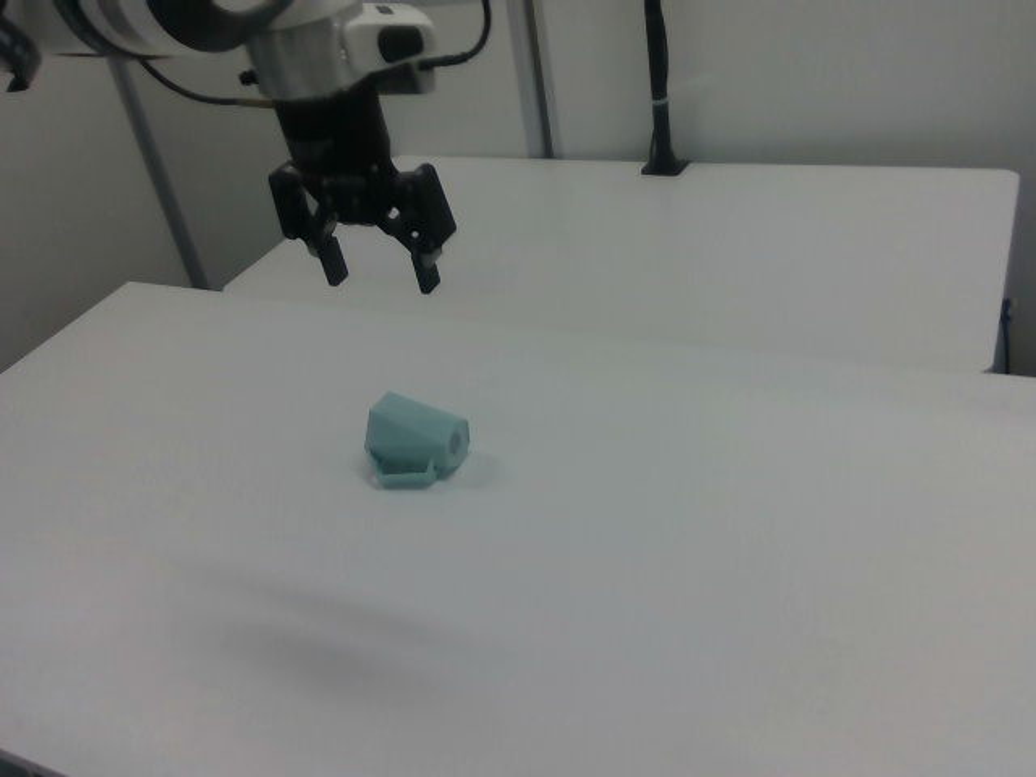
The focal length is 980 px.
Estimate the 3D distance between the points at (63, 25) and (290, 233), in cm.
23.6
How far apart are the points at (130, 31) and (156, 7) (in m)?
0.04
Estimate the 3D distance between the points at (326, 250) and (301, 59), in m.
0.18
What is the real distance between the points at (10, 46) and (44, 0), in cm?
3.6
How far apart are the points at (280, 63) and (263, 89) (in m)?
0.03
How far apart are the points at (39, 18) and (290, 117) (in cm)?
16.6
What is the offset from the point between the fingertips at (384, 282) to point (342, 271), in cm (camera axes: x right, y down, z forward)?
-3.8, -1.2, 1.8
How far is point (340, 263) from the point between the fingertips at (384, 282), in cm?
4.5
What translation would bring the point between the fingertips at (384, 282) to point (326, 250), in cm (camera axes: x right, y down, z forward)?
-4.7, -2.6, -0.3
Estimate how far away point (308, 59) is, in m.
0.66
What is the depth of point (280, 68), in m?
0.67
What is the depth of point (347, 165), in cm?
71.4
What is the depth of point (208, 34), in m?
0.58
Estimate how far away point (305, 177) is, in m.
0.76
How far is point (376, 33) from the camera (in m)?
0.68
